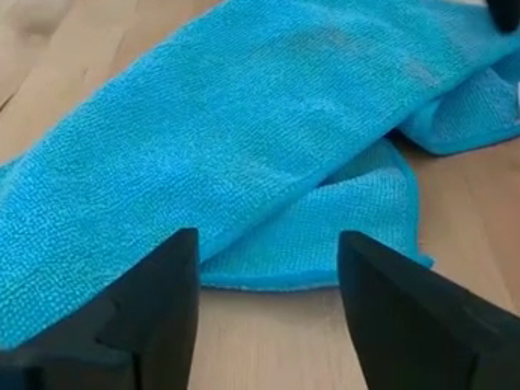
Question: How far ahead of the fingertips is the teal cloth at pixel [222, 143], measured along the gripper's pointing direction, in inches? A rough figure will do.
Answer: 4

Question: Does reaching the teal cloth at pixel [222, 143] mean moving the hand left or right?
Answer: left

